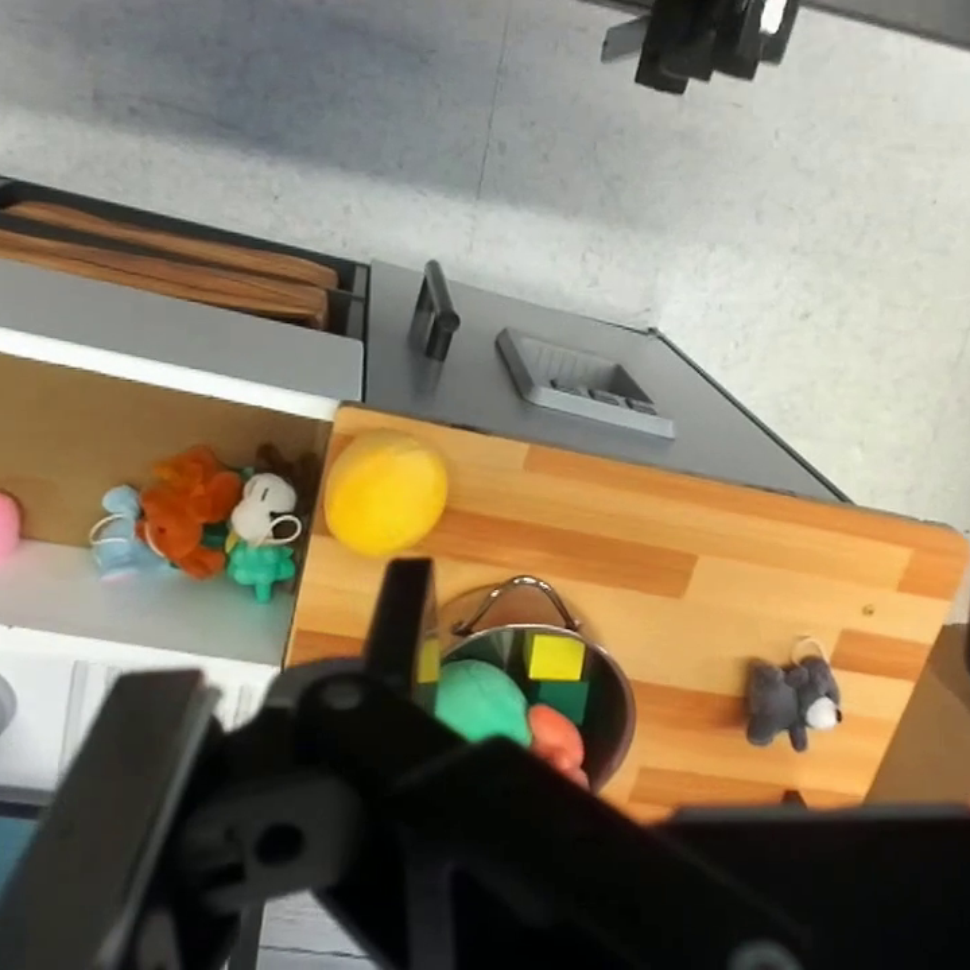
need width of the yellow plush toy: 62 millimetres.
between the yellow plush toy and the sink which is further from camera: The sink.
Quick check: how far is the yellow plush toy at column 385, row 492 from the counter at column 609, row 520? 131 millimetres.
